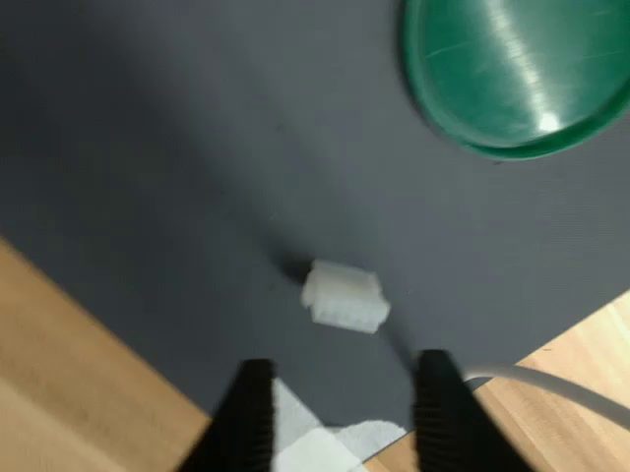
depth at the spot at (444, 59) - 18.8 cm
farther from viewpoint the spot at (442, 202) vs the spot at (138, 38) - The spot at (442, 202)
measured distance the spot at (153, 260) to the spot at (425, 226) - 9.7 cm
camera depth of the spot at (440, 215) - 21.4 cm
the spot at (266, 53) distance from lens - 18.5 cm
3D distance between the spot at (442, 202) and the spot at (266, 53) - 7.9 cm
distance camera to the spot at (153, 260) - 20.9 cm
distance between the spot at (444, 59) and the spot at (440, 215) - 5.5 cm
